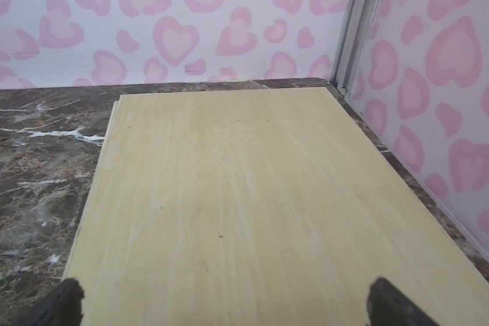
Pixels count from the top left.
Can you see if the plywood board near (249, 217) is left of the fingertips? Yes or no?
no
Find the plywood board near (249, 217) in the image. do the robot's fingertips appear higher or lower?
lower
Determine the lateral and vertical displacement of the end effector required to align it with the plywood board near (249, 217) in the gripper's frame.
right 22 mm, down 89 mm
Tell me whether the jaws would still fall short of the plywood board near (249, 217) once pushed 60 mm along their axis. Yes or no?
yes
